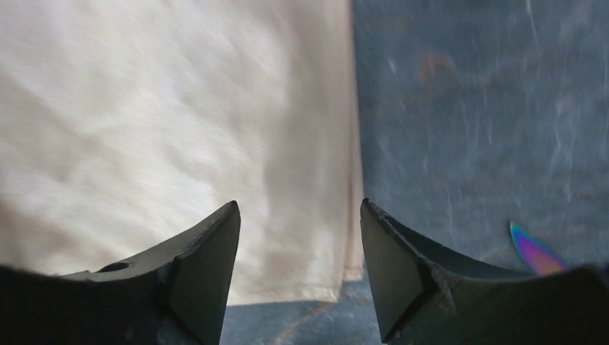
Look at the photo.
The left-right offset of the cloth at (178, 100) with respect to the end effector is 7 cm left.
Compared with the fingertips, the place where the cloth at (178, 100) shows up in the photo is higher.
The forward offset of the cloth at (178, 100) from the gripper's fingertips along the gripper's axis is 6 cm.
